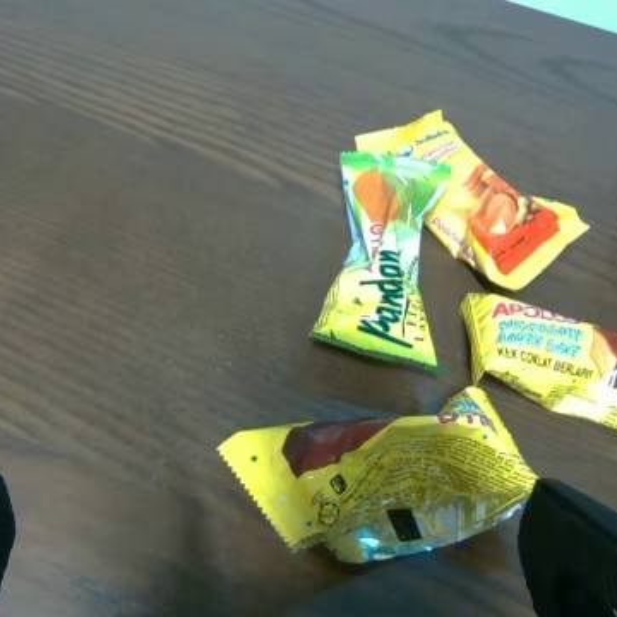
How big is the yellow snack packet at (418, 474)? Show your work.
Physical size ≈ 9.1 cm
Endpoints: (258, 505), (519, 455)
Size in the image = √((519 - 258)² + (505 - 455)²) = 266 px
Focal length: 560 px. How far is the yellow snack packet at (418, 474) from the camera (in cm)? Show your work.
Distance from the camera = focal length × physical size / size in the image = 560 × 9.1 / 266 = 19.2 cm
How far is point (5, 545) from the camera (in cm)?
9.5
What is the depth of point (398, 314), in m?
0.239
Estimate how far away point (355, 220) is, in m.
0.266
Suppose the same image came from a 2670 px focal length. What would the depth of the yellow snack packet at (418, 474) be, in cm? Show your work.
Distance from the camera = focal length × physical size / size in the image = 2670 × 9.1 / 266 = 91.3 cm
